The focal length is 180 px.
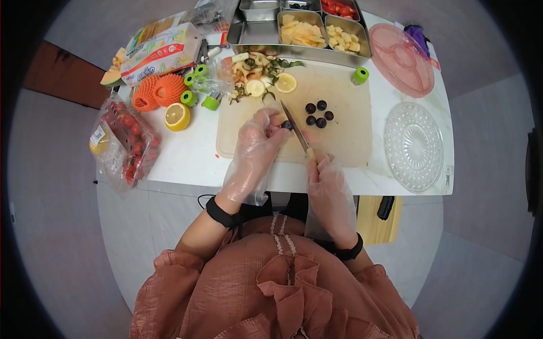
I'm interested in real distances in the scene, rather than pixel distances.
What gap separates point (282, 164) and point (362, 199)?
463 millimetres

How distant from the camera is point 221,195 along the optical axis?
11.38 inches

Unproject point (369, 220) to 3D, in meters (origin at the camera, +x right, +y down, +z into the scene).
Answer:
(0.404, 0.200, 0.636)

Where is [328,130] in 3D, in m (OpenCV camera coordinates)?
(0.112, -0.086, 0.340)

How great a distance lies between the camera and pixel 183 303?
0.148 m

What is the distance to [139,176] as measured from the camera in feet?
1.081

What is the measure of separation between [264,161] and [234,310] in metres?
0.222

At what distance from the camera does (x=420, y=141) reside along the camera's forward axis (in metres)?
0.328

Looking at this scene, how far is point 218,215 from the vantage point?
286 mm

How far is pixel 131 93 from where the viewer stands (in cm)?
33.6

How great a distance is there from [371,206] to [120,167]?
2.752 ft

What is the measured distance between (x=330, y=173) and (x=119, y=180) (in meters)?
0.425

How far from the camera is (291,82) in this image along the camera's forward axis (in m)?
0.333

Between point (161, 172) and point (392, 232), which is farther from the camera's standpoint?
point (392, 232)

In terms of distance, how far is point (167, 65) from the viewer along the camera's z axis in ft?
0.954

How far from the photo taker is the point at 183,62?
297mm

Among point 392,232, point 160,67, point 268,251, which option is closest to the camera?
point 268,251

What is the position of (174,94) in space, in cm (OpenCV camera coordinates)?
(-21.0, -16.5, 29.9)

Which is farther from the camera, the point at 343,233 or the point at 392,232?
the point at 392,232

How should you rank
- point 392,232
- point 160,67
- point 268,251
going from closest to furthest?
point 268,251 → point 160,67 → point 392,232

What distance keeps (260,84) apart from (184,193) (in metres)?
0.997

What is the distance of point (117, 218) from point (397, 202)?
1.817m
